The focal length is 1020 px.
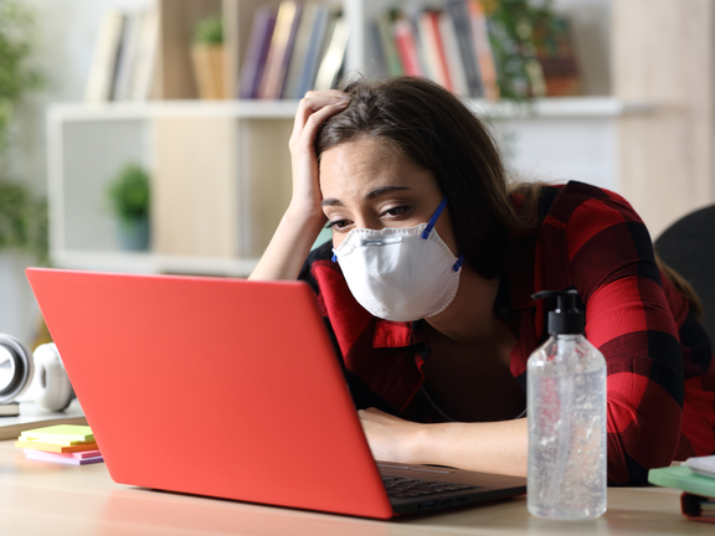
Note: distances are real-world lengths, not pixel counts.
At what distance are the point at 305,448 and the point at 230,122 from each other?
2.53 m

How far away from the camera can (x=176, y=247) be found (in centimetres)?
337

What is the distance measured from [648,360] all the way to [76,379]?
0.56 meters

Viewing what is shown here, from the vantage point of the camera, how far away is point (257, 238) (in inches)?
131

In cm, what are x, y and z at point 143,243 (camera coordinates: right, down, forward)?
(-77, -9, 362)

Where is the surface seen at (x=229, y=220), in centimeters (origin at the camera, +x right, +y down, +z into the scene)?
(-41, -15, 327)

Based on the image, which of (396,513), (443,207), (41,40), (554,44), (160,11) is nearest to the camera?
(396,513)

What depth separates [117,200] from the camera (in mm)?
3617

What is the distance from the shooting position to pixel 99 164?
3.74m

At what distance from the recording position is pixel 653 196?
275cm

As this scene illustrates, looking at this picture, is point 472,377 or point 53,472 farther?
point 472,377

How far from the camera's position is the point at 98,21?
12.6ft

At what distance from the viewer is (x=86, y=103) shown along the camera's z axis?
11.8 feet

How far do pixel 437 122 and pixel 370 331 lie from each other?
29 cm

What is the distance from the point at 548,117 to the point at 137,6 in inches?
65.7

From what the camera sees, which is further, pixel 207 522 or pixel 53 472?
pixel 53 472

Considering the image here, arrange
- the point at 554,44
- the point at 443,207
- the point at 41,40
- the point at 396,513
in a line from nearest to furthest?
the point at 396,513, the point at 443,207, the point at 554,44, the point at 41,40

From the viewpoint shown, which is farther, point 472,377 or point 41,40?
point 41,40

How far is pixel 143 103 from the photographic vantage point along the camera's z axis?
11.1 feet

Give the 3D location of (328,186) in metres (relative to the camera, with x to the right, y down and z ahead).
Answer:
(-0.04, -0.10, 1.22)

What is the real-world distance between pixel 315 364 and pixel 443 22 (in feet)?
7.32

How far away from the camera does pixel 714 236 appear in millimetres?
1721

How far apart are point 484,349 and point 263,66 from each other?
2.08m
